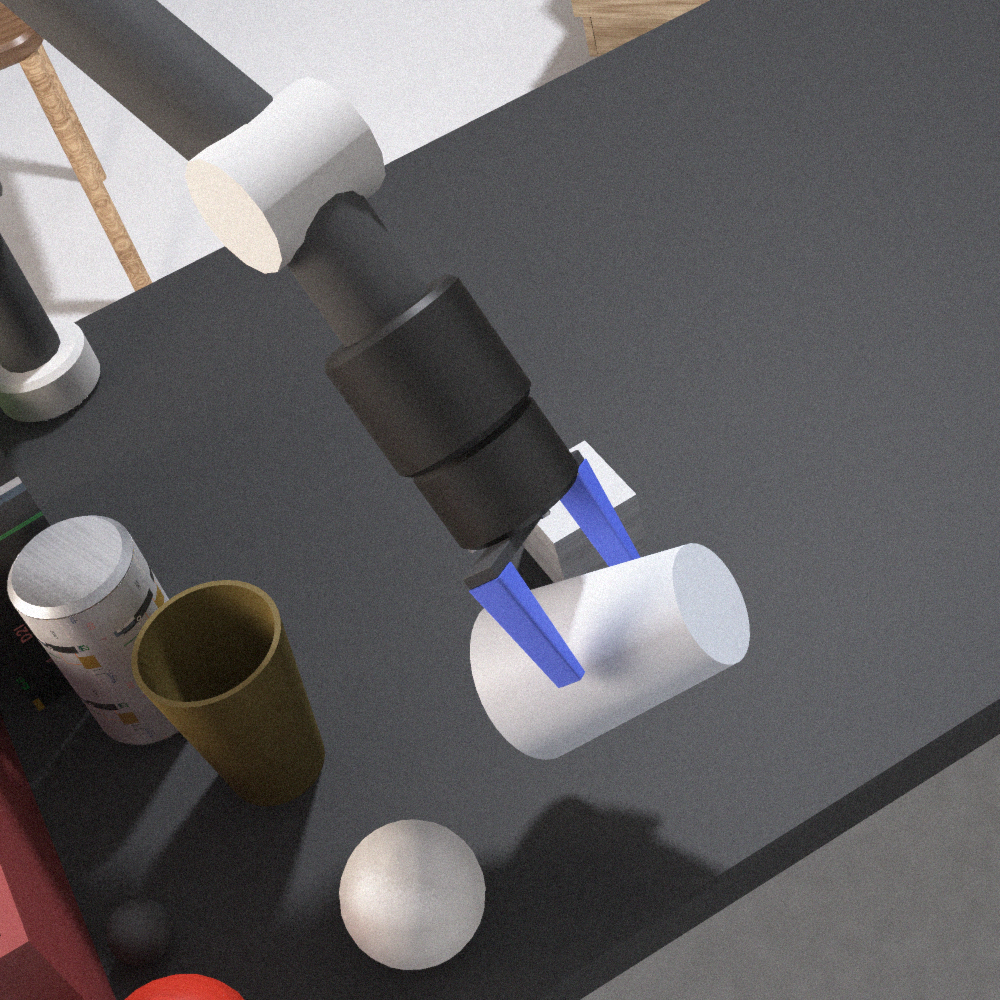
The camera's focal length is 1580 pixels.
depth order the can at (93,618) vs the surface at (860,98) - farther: the surface at (860,98)
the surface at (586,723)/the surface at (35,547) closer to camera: the surface at (586,723)
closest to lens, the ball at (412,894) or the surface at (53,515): the ball at (412,894)
